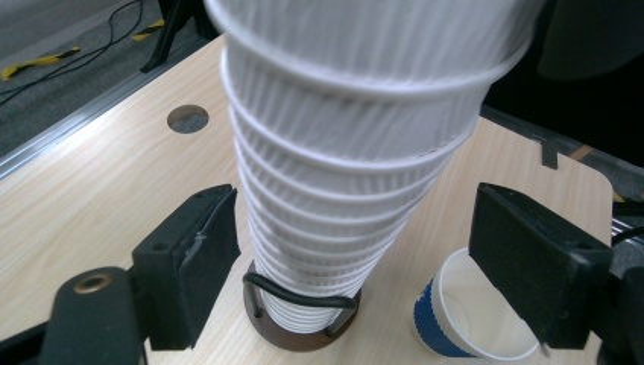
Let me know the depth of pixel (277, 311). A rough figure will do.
10 in.
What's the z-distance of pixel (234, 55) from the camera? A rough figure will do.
3 in.
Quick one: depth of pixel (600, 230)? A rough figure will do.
16 in.
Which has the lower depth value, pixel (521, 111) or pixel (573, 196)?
Pixel (573, 196).
